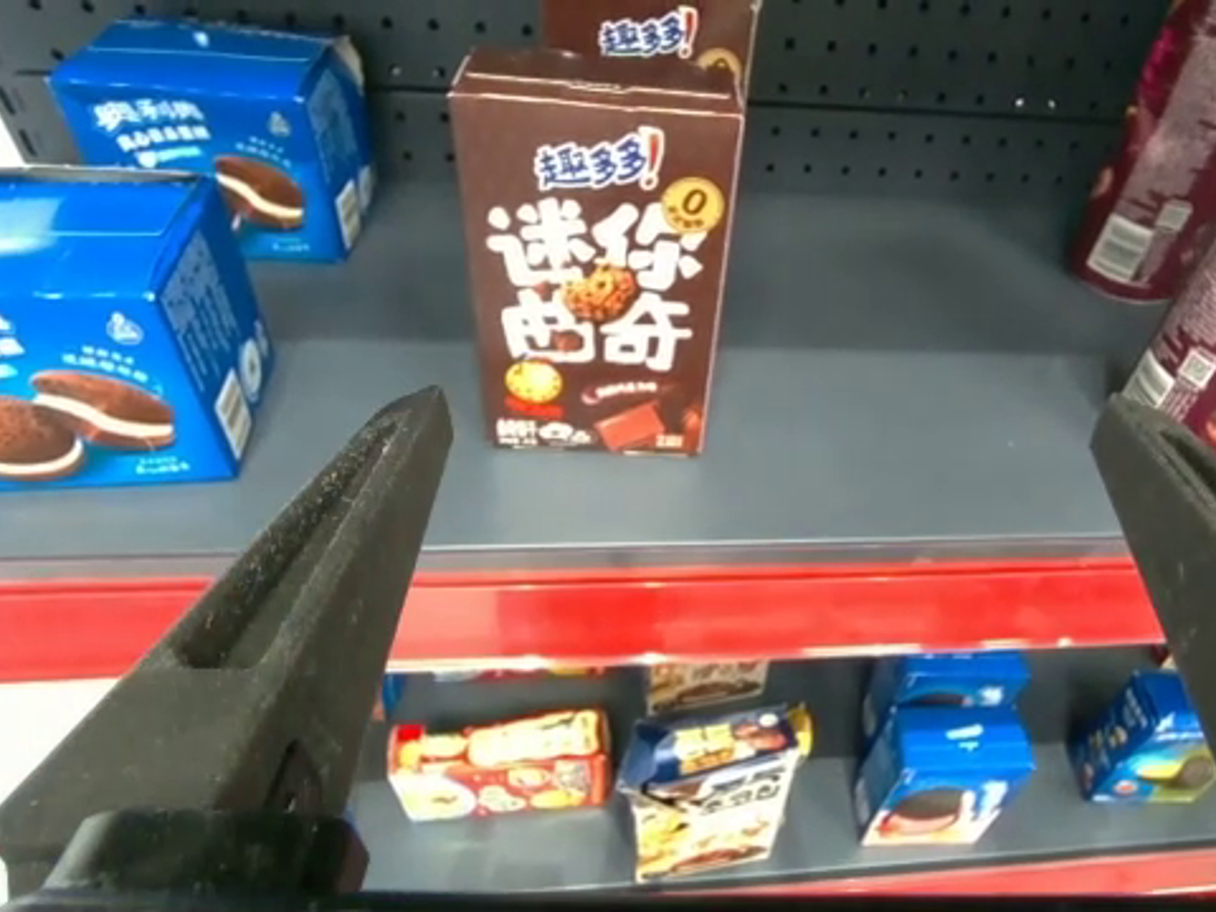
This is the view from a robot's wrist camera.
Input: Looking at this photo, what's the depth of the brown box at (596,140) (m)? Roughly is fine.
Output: 0.26 m
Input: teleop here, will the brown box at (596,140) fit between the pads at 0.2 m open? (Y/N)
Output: Y
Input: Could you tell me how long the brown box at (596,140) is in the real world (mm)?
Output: 149 mm
